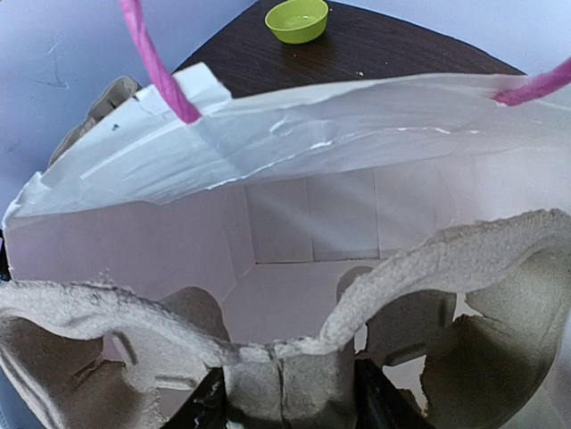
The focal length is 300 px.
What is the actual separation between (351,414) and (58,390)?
0.331 ft

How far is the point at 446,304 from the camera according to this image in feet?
0.289

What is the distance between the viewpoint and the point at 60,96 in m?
0.445

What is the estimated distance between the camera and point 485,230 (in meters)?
0.061

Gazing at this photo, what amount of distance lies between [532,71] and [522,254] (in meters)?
0.502

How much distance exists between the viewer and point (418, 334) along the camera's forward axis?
90 millimetres

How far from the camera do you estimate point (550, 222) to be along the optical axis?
60mm

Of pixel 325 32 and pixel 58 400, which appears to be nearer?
pixel 58 400

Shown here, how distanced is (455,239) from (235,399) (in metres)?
0.066

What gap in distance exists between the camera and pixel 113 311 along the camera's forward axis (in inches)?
2.28

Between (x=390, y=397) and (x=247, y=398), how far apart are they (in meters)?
0.036

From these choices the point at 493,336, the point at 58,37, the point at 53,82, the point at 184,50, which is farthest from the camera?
the point at 184,50

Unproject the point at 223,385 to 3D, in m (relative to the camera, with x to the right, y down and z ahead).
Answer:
(-0.019, 0.049, 0.074)

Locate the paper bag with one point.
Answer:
(268, 214)

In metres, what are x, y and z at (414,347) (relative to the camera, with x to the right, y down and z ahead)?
(0.043, 0.047, 0.092)

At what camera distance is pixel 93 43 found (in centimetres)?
43.6

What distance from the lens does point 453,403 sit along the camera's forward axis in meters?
0.093

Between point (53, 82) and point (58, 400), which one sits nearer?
point (58, 400)
